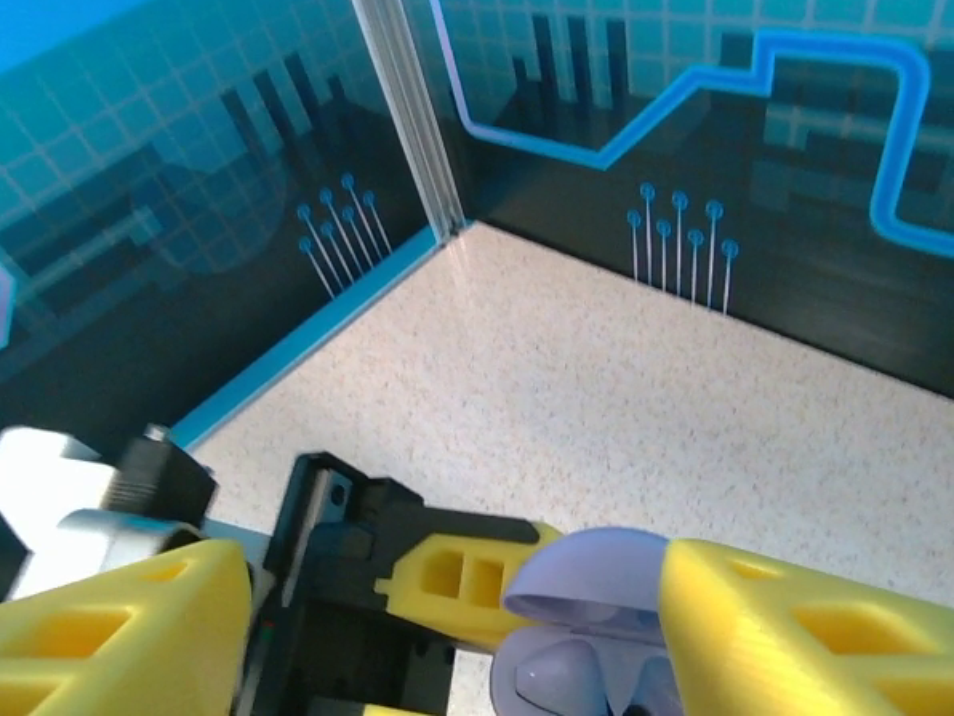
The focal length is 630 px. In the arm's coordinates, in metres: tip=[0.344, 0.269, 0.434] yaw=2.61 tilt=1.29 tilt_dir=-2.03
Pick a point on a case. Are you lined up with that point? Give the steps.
Case: at (578, 676)
Going straight down, the gripper lands at: (508, 675)
Gap right in the image ~ 0.014 m
Gap up in the image ~ -0.002 m
Image right, in the arm's axes = (cos(yaw), sin(yaw)) = (cos(2.61), sin(2.61)) = (-0.862, 0.507)
Image up, in the arm's axes = (-sin(yaw), cos(yaw)) = (-0.507, -0.862)
Move = gap right * image right + gap up * image up = 0.014 * (-0.862, 0.507) + (-0.002) * (-0.507, -0.862) = (-0.011, 0.009) m
New position = tip + move = (0.344, 0.269) + (-0.011, 0.009) = (0.333, 0.278) m
Distance to move = sqrt((-0.011)**2 + 0.009**2) = 0.014 m
Lined up (within 0.02 m)? 0.014 < 0.02, so yes
